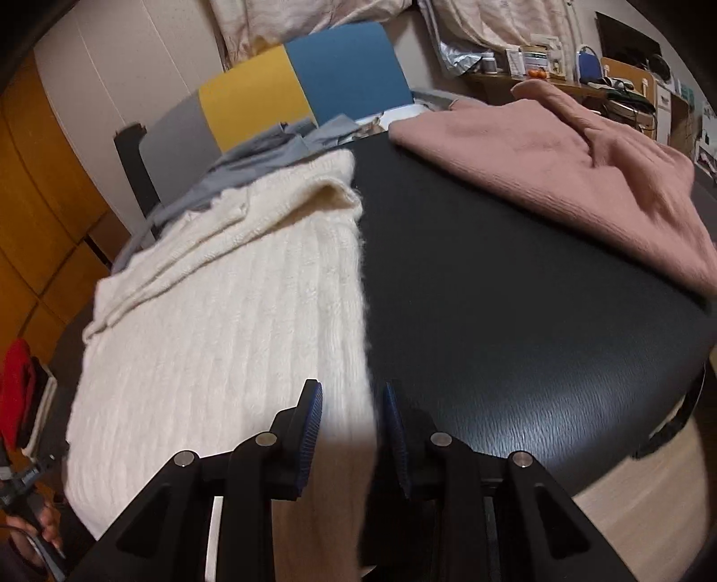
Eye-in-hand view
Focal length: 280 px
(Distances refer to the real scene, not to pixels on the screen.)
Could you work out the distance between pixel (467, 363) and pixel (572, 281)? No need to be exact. About 10 centimeters
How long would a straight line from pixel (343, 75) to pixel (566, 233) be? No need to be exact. About 98 centimeters
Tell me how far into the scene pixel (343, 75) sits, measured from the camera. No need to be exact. About 72 centimeters
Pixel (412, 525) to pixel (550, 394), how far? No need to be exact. About 9 centimeters
